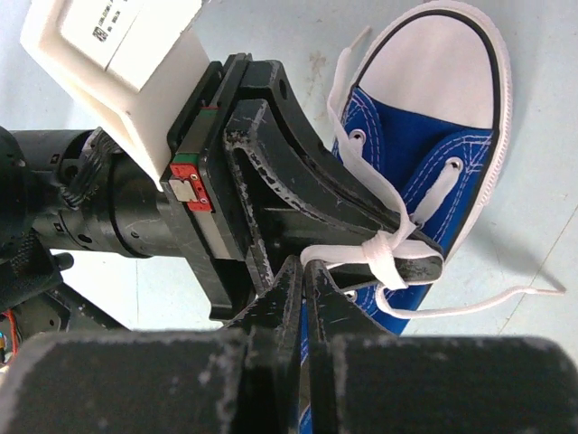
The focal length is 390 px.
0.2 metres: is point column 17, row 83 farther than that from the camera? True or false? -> true
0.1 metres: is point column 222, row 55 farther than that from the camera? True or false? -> true
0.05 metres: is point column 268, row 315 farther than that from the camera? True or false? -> true
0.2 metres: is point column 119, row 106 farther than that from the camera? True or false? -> false
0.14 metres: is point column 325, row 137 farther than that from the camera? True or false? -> true
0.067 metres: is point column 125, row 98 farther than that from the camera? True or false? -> true
